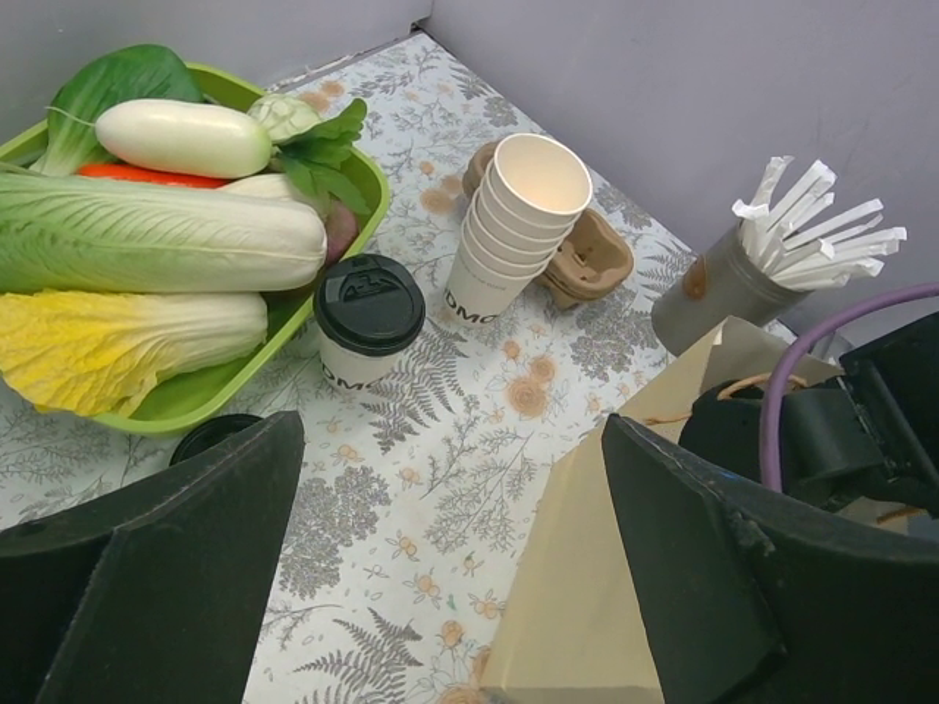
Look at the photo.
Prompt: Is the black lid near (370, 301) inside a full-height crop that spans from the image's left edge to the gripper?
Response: yes

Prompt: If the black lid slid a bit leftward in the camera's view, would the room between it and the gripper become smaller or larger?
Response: larger

